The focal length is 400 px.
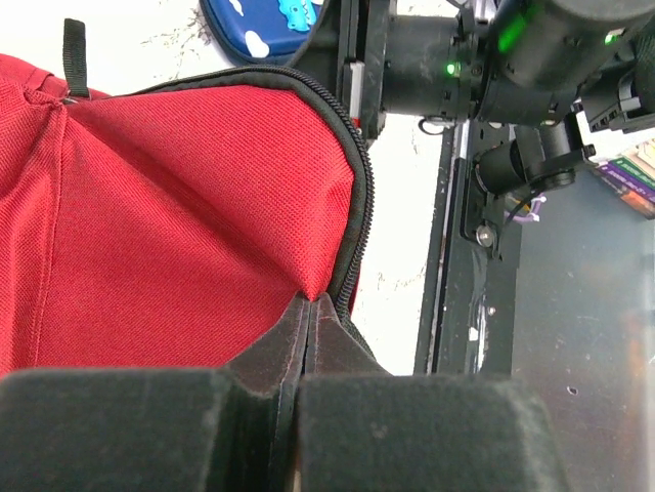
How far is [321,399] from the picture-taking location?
33 millimetres

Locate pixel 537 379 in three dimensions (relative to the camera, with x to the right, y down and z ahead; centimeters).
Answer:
(28.4, 17.6, 54.3)

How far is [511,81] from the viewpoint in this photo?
0.701ft

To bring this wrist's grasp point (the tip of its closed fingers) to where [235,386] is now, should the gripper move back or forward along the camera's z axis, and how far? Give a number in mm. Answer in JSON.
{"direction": "back", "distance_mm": 109}

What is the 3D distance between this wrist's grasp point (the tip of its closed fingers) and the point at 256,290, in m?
0.03

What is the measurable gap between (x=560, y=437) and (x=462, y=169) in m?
0.39

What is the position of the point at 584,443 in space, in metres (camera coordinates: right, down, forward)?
(0.368, 0.278, 0.572)

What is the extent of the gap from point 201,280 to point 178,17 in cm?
32.9

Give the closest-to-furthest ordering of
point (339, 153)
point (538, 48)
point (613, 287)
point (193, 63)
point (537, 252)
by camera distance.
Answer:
1. point (339, 153)
2. point (538, 48)
3. point (193, 63)
4. point (537, 252)
5. point (613, 287)

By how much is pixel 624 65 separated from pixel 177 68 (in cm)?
34.9

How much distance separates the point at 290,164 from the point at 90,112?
0.12m

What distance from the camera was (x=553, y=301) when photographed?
58.5 centimetres

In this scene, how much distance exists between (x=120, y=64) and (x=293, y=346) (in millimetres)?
364

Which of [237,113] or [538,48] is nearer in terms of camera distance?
[237,113]

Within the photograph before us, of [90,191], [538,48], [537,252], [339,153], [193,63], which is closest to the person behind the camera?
[339,153]

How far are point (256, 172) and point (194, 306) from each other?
69mm

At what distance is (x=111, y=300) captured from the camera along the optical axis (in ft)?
0.64

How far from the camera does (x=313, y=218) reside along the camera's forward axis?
0.13 m

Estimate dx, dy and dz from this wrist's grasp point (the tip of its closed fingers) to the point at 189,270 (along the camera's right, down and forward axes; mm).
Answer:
(-55, -10, 25)

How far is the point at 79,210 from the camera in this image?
0.20 meters

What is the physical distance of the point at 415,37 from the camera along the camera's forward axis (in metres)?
0.22

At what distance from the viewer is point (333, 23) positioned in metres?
0.23

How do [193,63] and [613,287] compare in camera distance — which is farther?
[613,287]

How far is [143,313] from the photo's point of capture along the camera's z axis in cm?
18.5

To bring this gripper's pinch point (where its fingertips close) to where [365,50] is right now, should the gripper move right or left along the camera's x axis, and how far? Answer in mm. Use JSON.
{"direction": "right", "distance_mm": 26}

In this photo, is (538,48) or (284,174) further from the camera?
(538,48)

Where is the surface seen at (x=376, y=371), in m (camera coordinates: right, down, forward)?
(0.009, 0.024, 0.079)
